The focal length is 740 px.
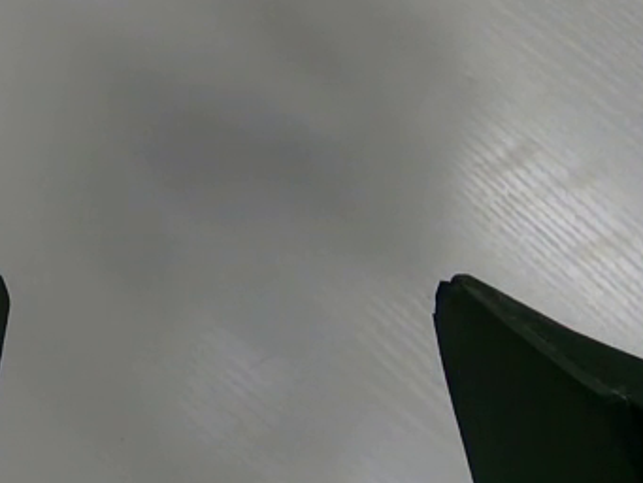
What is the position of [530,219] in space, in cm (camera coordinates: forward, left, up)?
(29.3, -7.9, 0.9)

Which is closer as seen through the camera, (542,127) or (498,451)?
(498,451)

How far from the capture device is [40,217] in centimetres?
31.0

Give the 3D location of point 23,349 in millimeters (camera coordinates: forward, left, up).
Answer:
(323, 133, -49)

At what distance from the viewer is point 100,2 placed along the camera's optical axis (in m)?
0.289

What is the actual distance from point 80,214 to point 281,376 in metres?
0.109

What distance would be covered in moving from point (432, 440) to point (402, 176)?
0.108 meters

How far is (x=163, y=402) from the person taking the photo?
12.68 inches

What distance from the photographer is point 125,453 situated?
0.328m

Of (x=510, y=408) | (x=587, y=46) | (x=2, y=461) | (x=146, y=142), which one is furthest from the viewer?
(x=2, y=461)

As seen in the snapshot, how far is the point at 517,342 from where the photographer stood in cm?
11.4

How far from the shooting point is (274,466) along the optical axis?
1.061ft

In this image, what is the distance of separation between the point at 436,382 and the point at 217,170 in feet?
0.400

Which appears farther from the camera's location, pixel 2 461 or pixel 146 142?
pixel 2 461

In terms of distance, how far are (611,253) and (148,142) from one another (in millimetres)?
185

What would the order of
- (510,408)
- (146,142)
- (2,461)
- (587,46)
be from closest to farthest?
(510,408) → (587,46) → (146,142) → (2,461)

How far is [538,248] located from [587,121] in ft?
0.166

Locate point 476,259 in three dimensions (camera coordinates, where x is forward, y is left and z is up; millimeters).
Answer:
(298, -59, -6)

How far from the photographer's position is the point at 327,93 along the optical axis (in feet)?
0.950

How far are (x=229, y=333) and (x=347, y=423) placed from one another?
0.061 m

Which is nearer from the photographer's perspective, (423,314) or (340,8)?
(340,8)

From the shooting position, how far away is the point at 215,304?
1.020 feet

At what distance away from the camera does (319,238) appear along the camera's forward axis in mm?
302
